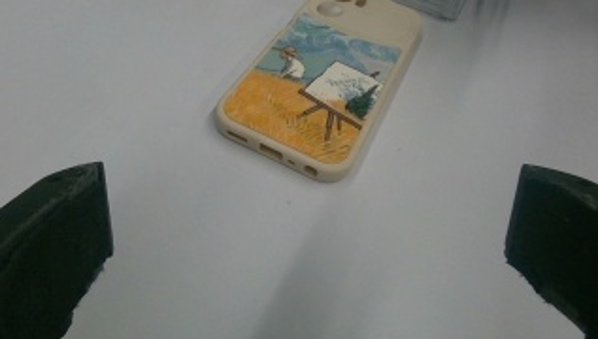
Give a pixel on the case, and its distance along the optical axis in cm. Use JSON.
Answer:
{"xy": [321, 95], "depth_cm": 23.5}

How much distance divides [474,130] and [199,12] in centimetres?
20.1

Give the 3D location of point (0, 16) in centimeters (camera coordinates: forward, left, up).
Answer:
(25.7, 20.1, 10.4)

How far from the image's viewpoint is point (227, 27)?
279 mm

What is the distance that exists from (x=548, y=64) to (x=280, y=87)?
20.3cm

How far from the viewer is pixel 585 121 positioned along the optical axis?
272 mm

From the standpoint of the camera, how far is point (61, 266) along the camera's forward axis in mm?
67

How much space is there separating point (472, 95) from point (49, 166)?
25.4 cm

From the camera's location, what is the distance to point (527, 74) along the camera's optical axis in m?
0.29

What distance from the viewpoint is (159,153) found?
21.2 centimetres

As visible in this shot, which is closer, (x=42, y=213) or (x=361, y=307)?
(x=42, y=213)

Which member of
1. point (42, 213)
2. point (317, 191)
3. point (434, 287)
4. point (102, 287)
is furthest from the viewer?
point (317, 191)

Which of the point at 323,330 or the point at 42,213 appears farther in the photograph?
the point at 323,330

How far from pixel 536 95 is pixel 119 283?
0.28 metres

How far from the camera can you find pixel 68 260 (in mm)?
69

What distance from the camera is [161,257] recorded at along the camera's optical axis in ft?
0.59

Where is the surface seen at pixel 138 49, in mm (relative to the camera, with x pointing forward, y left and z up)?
(255, 104, 77)

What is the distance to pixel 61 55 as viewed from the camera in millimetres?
243
